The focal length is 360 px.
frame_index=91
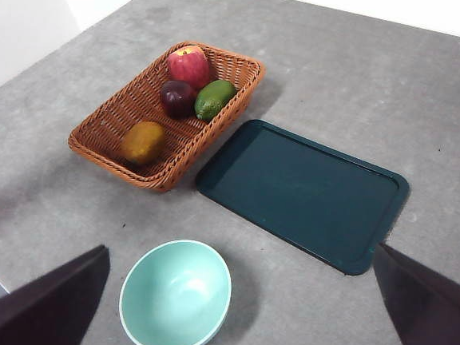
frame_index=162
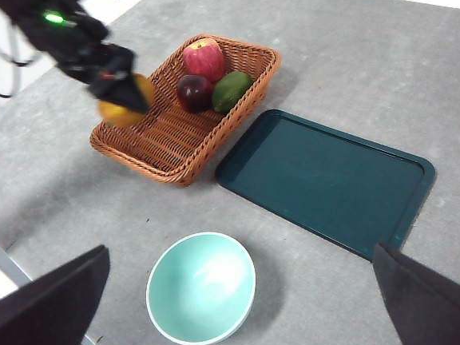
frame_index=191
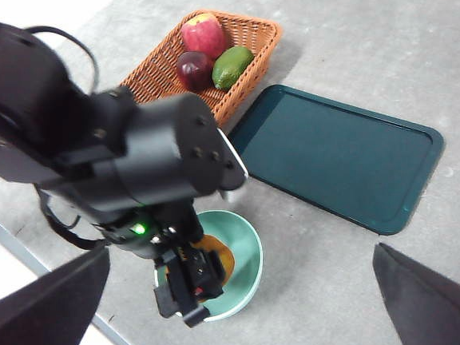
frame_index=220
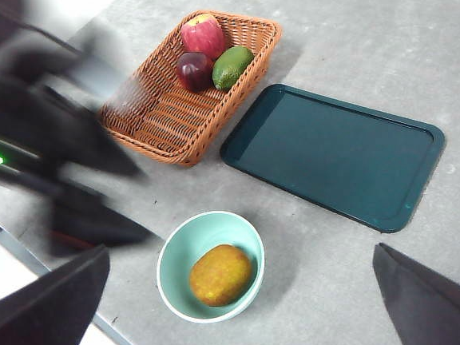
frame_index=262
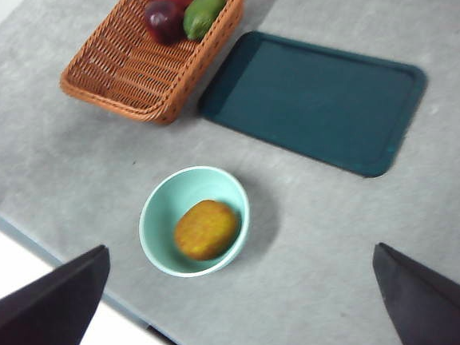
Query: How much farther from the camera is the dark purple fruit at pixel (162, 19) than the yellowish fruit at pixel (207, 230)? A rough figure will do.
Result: 140mm.
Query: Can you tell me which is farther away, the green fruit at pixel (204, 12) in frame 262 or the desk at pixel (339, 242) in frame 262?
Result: The green fruit.
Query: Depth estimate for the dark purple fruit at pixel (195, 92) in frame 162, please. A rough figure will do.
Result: 566mm.
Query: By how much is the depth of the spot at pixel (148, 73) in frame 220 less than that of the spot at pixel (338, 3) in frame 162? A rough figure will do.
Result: 134mm.
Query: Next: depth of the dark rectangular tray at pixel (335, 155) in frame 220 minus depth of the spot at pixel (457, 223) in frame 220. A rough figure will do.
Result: 84mm.
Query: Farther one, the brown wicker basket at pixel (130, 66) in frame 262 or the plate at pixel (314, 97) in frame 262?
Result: The brown wicker basket.
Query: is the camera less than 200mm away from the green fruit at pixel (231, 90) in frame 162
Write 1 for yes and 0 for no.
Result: 0
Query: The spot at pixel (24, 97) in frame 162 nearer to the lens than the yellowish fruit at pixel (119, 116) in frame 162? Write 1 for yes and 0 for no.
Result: 0
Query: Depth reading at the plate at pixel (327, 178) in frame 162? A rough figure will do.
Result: 486mm.
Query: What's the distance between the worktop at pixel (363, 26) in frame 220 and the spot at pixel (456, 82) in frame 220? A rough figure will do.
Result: 186mm.
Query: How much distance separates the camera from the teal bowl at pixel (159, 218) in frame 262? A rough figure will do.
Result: 412mm.
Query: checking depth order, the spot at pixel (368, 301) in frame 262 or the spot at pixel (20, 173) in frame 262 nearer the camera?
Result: The spot at pixel (368, 301) in frame 262.
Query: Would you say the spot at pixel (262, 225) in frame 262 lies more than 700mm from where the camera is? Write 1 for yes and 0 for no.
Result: 0
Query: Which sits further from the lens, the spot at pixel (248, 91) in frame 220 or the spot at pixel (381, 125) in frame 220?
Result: The spot at pixel (248, 91) in frame 220.
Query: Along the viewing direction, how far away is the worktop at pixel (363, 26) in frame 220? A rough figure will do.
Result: 598mm.
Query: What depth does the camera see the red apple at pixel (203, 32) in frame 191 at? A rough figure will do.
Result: 578mm.
